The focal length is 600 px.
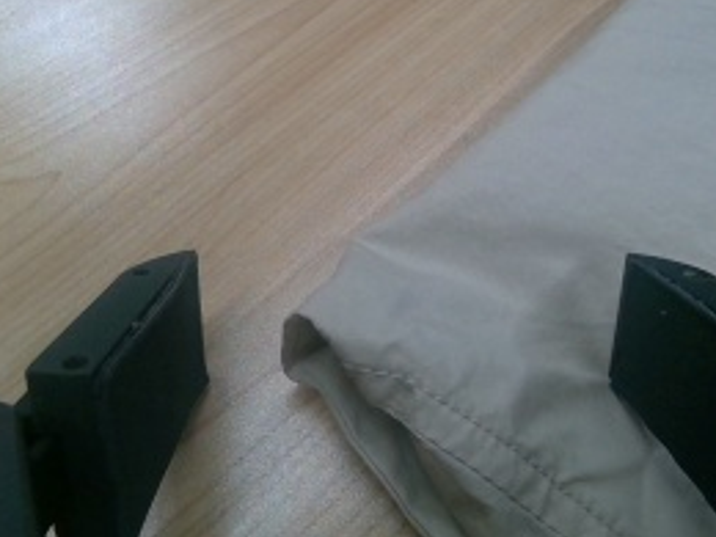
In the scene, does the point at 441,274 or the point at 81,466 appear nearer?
the point at 81,466

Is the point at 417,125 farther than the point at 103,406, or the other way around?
the point at 417,125

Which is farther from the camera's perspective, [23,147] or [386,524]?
[23,147]

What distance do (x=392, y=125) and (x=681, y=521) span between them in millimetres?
91

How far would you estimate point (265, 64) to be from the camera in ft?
0.46

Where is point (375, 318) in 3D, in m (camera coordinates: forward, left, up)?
(0.094, -0.003, -0.008)

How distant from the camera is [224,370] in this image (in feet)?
0.34

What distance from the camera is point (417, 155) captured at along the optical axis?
0.13 m

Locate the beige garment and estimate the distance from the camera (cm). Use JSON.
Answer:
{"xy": [543, 378], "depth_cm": 9.0}

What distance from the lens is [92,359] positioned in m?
0.07

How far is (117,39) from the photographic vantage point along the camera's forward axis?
0.473 feet

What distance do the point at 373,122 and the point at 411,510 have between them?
8.2 centimetres

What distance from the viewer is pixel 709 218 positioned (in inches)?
4.10

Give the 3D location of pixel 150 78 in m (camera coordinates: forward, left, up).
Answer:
(0.138, 0.049, 0.044)

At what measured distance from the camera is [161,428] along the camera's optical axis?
0.08 m

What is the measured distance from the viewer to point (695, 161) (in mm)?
111

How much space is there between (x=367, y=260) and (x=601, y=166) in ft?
0.16

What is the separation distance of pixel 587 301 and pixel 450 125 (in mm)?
55
